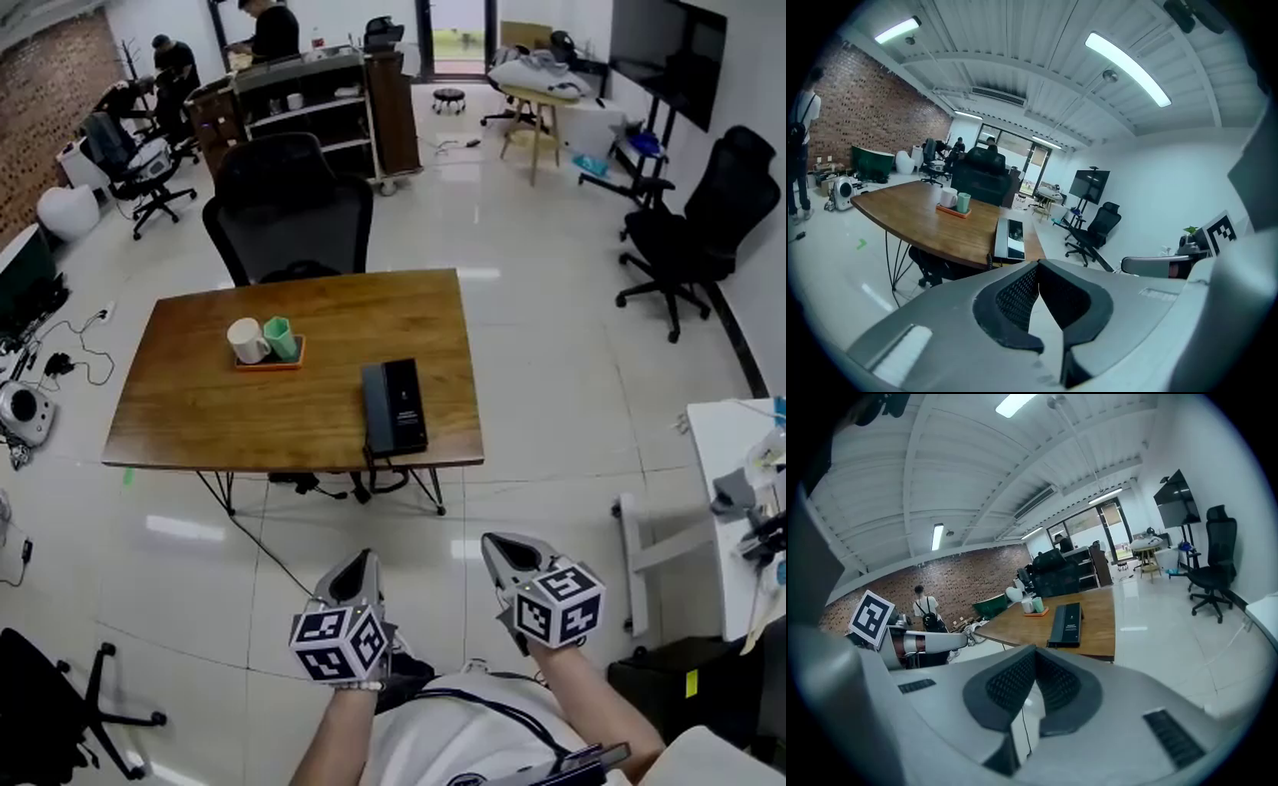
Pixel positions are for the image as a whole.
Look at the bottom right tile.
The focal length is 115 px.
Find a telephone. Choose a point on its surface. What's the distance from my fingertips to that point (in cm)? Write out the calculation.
Where the fingertips would meet: pixel (1026, 643), depth ≈ 10.7 cm
Telephone: pixel (1066, 623), depth ≈ 44.5 cm
Ahead = object depth − fingertip depth = 44.5 − 10.7 = 33.8 cm
Right of the fingertips ≈ 13.5 cm
Down from the fingertips ≈ 8.3 cm
Total distance = √(ahead² + right² + down²) = √(33.8² + 13.5² + 8.3²) = 37.3 cm
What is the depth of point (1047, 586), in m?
1.074
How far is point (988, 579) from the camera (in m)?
4.117
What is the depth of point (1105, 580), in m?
2.022
